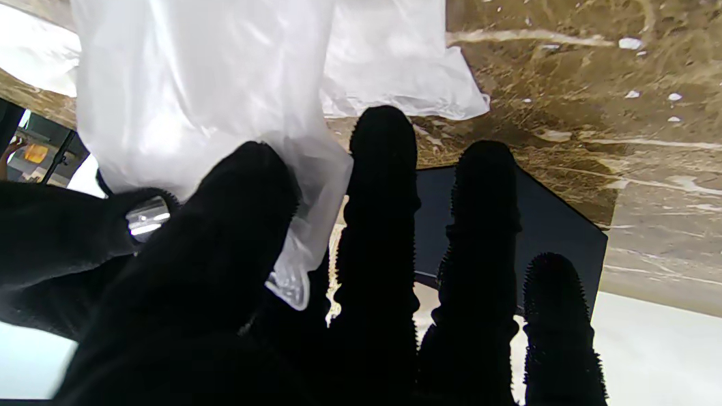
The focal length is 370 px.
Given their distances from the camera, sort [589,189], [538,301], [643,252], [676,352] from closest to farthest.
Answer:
1. [538,301]
2. [589,189]
3. [643,252]
4. [676,352]

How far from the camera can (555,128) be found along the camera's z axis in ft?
0.575

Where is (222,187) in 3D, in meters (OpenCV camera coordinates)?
(-0.027, -0.003, 0.073)

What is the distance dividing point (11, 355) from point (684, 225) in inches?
128.15

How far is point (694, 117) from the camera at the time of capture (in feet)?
0.456

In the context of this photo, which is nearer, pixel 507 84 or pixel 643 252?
pixel 507 84

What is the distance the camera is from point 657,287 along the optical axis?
379 millimetres

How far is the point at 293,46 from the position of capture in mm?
103

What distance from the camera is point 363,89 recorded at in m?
0.194

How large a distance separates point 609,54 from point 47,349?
320.5 centimetres

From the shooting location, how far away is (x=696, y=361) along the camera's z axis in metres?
0.413

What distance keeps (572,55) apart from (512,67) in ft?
0.070

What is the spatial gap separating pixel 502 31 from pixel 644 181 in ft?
0.414

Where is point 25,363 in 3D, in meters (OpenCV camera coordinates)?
(-2.158, 1.030, 2.285)

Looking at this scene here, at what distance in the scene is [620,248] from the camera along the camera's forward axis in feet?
1.007

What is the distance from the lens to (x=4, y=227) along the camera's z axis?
127 millimetres

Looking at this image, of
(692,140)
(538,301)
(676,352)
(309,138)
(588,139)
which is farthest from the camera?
(676,352)

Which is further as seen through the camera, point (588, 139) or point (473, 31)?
point (588, 139)

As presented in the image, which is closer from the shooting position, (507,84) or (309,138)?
(309,138)

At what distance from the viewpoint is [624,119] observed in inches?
6.03

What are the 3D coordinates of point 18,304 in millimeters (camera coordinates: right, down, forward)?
(-140, 42, 146)

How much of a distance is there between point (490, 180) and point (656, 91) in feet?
0.244

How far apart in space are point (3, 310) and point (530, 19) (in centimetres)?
22.7
